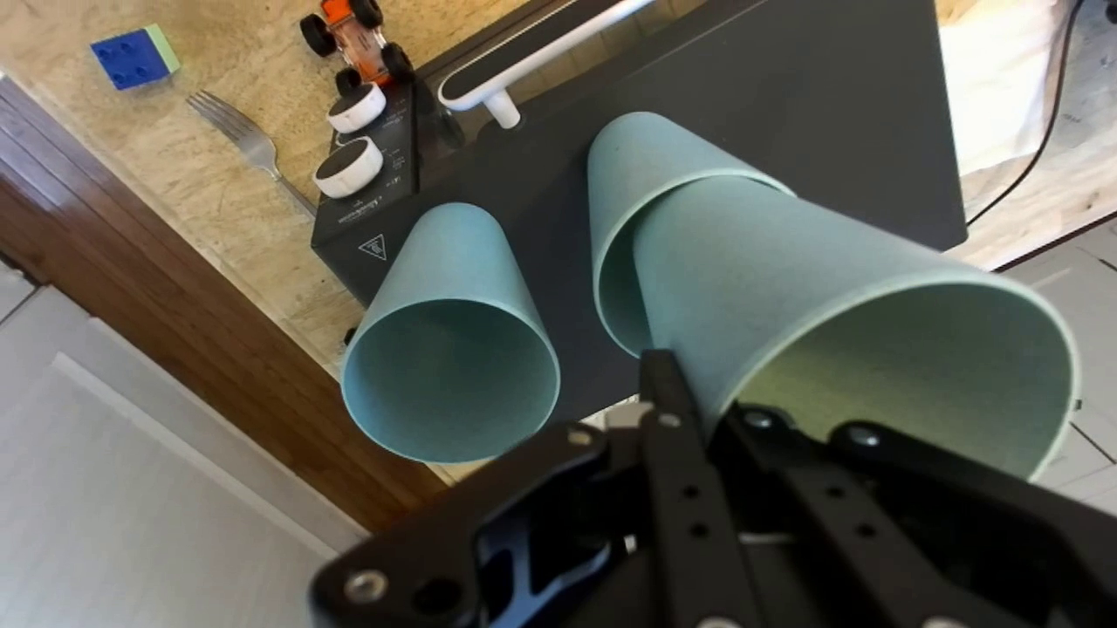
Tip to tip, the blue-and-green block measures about five centimetres.
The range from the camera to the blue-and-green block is forty-four centimetres.
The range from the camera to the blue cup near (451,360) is thirty-three centimetres.
